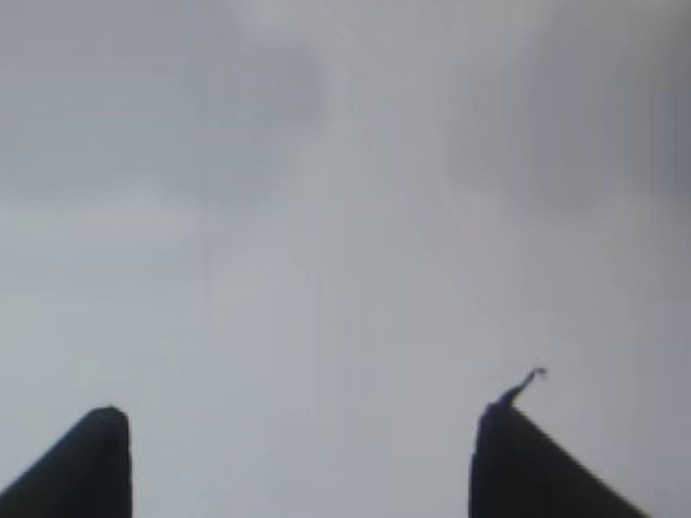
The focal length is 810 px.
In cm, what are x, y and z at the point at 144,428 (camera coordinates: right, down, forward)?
(-6.5, 5.4, 25.8)

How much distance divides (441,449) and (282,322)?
0.066 m

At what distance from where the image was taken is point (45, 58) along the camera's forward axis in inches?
9.39

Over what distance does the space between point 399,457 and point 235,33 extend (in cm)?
14.3

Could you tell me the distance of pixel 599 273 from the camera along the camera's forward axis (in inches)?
10.26

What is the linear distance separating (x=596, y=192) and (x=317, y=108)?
90 millimetres

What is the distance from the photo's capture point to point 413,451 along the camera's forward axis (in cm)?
26.5

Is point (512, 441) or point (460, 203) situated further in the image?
point (460, 203)

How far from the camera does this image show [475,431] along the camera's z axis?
0.872 ft

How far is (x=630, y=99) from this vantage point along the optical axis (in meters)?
0.253

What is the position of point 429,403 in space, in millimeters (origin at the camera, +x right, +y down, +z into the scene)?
(27, 46, 263)

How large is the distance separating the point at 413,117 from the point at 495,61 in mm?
29

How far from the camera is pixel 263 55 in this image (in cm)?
24.3

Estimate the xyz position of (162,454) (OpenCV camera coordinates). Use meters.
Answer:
(-0.059, 0.063, 0.259)

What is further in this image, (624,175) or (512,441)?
(624,175)

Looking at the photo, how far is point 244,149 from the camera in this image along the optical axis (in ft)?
0.810

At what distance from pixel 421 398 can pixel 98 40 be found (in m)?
0.150

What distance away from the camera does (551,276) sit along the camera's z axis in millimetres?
260

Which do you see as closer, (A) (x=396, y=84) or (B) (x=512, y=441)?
(B) (x=512, y=441)

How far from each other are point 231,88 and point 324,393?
0.329 feet

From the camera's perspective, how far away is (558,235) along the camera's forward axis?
258 mm
